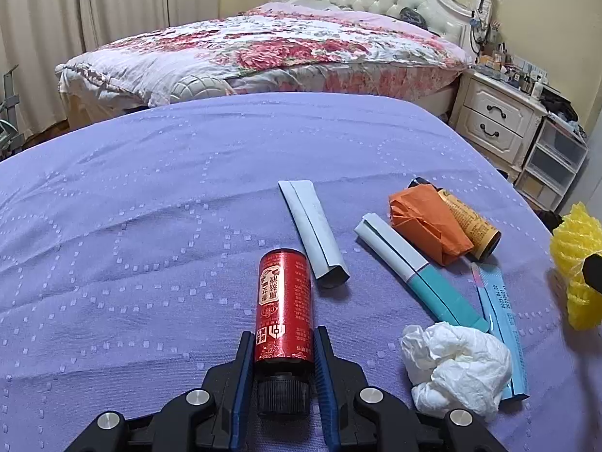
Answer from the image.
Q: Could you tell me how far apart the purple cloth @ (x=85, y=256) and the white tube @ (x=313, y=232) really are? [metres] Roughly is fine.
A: 0.14 metres
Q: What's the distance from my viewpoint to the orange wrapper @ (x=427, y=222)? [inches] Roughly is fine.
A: 6 inches
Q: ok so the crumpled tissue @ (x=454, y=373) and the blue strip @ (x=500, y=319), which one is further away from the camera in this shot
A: the blue strip
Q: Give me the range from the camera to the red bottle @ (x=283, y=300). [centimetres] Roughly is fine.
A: 12 centimetres
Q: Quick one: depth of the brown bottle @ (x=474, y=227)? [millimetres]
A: 155 millimetres
